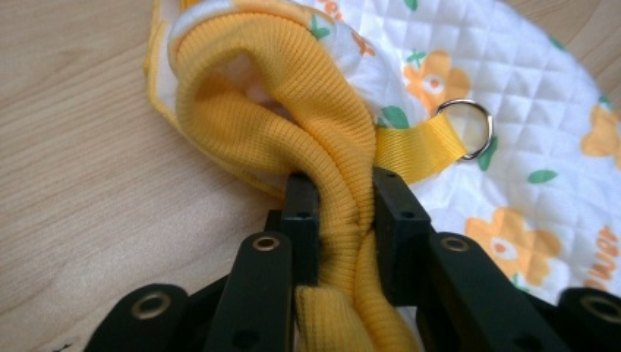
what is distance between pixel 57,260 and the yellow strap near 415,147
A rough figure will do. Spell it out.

Five inches

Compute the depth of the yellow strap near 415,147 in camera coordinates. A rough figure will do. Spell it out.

Four inches

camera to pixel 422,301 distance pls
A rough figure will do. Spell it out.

Three inches

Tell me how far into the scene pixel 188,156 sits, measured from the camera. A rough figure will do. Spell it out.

Five inches

